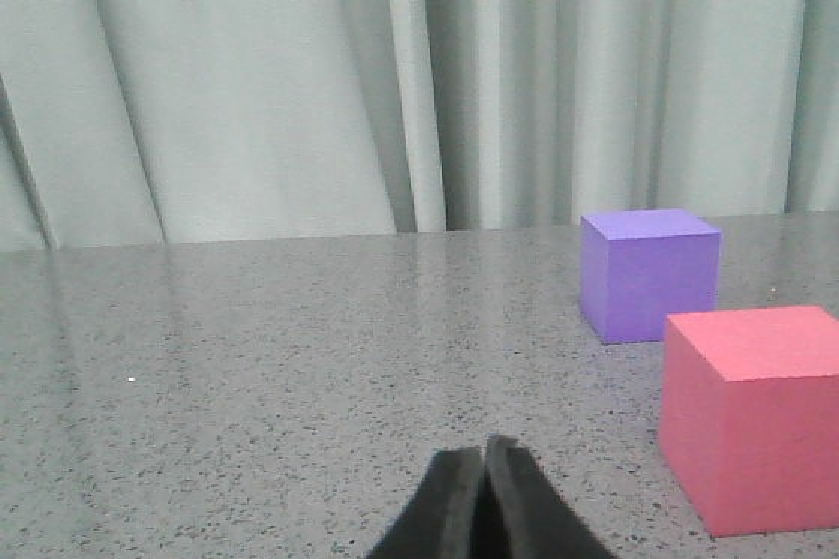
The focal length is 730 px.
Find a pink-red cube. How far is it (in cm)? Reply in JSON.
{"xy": [784, 405], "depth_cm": 23.2}
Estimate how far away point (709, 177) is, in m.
0.666
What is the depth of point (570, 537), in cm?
8.8
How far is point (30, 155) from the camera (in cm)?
59.5
